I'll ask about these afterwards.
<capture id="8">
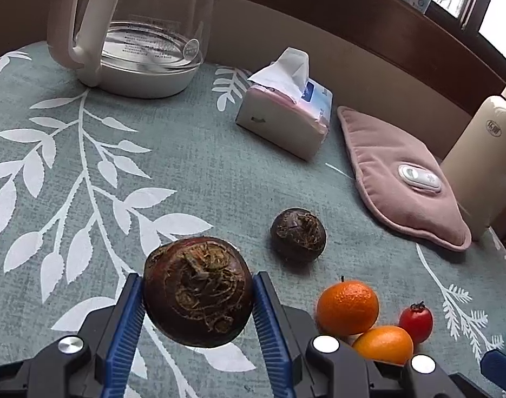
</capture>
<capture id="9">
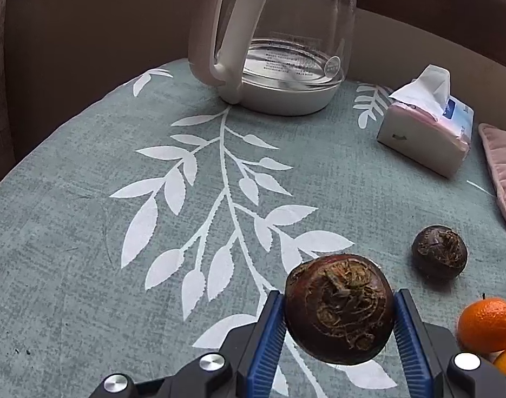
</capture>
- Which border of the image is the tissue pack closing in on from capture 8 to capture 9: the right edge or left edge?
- Right edge
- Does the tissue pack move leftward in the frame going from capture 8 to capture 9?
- No
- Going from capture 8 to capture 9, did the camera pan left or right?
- Left
